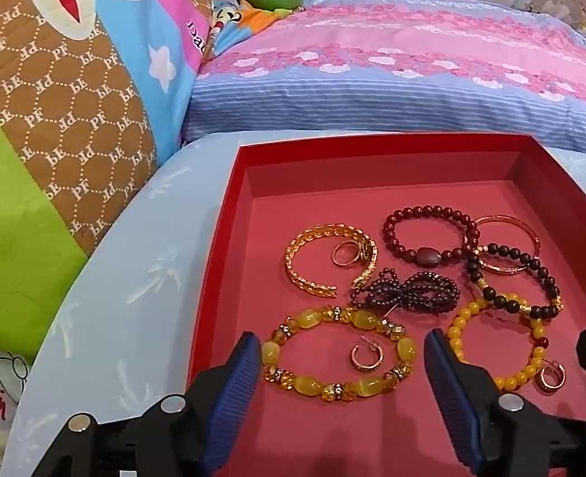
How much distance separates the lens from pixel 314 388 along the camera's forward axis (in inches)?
6.23

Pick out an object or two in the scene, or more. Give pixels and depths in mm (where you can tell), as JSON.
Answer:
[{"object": "chunky yellow-and-amber beaded bracelet", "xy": [340, 358]}, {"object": "dark purple twisted bead strand", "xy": [403, 294]}, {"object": "shallow red cardboard tray", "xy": [529, 162], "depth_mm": 230}, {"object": "small rose-gold hoop earring", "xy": [367, 358]}]

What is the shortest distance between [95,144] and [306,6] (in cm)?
79.5

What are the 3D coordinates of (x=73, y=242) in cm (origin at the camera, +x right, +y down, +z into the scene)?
(-18.8, 0.2, 25.1)

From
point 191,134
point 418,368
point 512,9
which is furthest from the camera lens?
point 512,9

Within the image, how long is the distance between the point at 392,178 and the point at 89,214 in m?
0.260

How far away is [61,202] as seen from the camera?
23.8 cm

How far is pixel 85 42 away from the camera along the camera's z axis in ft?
0.781

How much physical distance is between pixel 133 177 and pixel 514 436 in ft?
1.145

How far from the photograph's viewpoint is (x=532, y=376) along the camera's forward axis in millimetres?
139

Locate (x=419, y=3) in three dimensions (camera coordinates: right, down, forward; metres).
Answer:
(0.337, -0.685, 0.777)

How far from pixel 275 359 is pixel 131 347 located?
0.321ft

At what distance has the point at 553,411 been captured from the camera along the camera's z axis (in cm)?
12.4

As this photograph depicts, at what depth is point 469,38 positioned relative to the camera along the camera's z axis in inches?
20.61

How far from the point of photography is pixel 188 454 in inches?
2.52

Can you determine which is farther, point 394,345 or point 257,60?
point 257,60

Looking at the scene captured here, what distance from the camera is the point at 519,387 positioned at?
0.455ft

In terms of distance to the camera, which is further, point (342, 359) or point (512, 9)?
point (512, 9)
